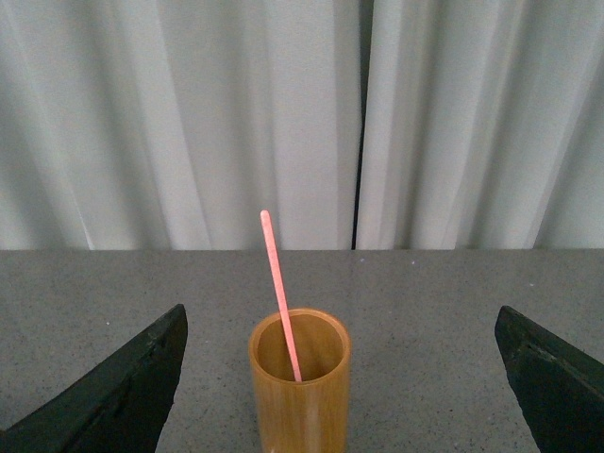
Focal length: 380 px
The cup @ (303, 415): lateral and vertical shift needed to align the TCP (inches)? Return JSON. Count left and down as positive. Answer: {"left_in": 0.3, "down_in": 7.2}
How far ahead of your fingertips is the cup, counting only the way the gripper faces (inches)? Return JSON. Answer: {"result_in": 3.7}
